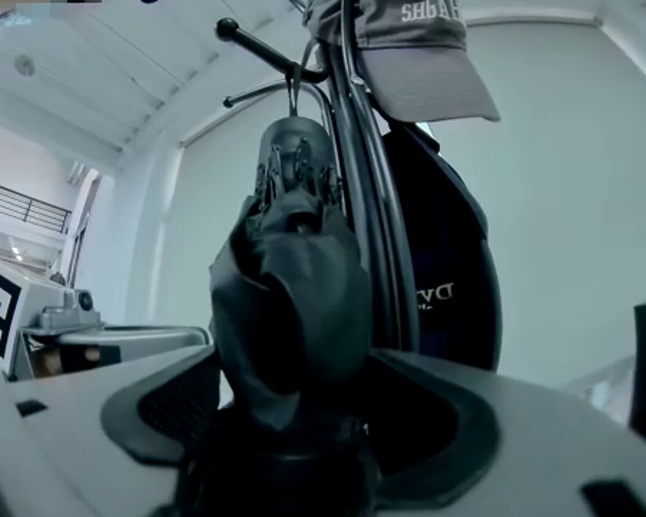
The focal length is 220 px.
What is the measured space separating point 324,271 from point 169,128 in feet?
7.271

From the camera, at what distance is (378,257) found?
13.4 centimetres

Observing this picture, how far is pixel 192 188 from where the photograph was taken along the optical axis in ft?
4.370

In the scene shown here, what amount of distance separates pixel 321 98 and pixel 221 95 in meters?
1.633

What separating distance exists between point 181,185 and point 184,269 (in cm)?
73.0

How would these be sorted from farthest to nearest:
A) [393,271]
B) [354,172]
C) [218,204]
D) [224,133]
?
[224,133] > [218,204] > [354,172] > [393,271]

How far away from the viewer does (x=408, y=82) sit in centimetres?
15.0

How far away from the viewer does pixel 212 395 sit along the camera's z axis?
7.2cm

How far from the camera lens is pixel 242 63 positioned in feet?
3.587

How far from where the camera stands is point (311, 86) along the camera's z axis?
19.9 centimetres

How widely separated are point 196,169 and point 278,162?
5.520 feet

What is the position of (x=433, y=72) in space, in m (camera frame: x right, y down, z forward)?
(0.097, -0.154, 0.139)

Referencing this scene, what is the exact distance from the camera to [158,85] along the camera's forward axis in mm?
1190

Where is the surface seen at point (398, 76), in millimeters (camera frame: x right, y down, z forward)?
(71, -157, 152)

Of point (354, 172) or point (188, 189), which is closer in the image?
point (354, 172)

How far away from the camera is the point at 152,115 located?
1.440 m

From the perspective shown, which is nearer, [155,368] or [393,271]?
[155,368]

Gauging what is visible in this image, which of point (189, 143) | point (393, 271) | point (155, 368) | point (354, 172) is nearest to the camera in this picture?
point (155, 368)

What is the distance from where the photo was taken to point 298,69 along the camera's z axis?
15.1 cm

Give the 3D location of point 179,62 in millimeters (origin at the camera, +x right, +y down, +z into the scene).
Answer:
(-1055, -1513, 1075)

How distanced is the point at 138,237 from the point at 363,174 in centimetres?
166.9

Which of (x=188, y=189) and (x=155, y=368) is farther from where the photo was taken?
(x=188, y=189)

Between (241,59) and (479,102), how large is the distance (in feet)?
5.528
